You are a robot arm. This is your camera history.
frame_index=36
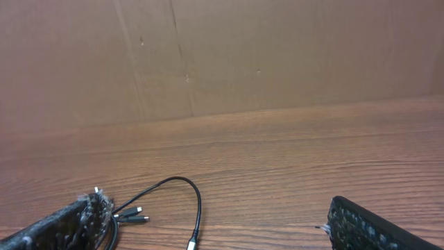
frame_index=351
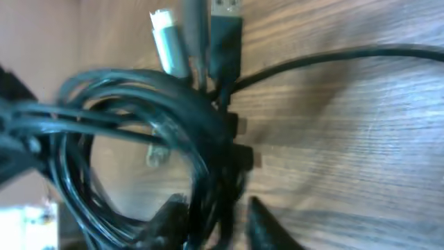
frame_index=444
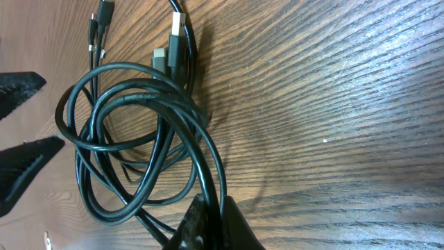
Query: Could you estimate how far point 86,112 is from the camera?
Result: Approx. 0.32 m
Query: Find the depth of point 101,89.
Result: Approx. 0.27 m
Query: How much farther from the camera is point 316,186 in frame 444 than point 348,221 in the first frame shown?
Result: 0.04 m
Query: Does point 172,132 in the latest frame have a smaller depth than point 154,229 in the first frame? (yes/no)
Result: Yes
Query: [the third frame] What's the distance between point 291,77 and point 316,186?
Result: Approx. 0.06 m
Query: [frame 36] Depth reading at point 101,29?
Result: Approx. 0.58 m
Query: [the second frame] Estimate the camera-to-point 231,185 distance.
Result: Approx. 0.09 m
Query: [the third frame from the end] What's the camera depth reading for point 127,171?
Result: Approx. 0.46 m
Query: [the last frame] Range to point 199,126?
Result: Approx. 0.13 m
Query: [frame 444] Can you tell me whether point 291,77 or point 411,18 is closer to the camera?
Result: Point 411,18
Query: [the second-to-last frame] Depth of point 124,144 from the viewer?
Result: Approx. 0.44 m
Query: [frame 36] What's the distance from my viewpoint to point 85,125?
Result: Approx. 0.72 m
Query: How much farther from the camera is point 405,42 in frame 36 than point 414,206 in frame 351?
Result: 0.41 m
